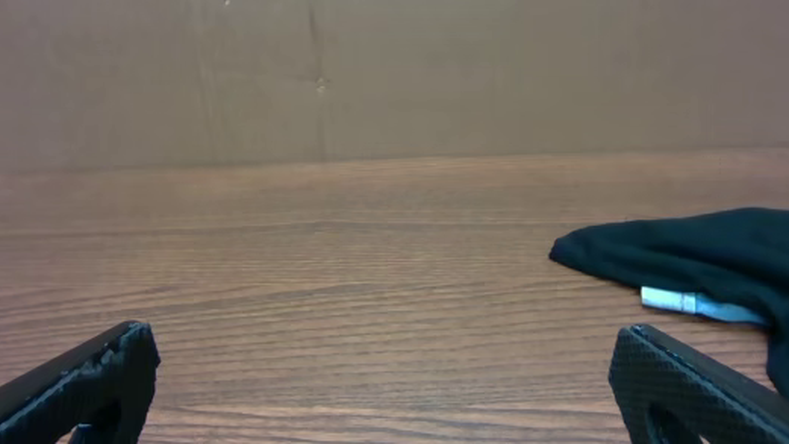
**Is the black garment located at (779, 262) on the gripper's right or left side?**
Right

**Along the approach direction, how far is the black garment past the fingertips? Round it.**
9in

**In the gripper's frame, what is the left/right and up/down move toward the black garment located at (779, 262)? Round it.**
Right 11in, then down 5in

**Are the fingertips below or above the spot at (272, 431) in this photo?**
Above

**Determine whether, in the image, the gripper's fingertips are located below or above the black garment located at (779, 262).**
Below

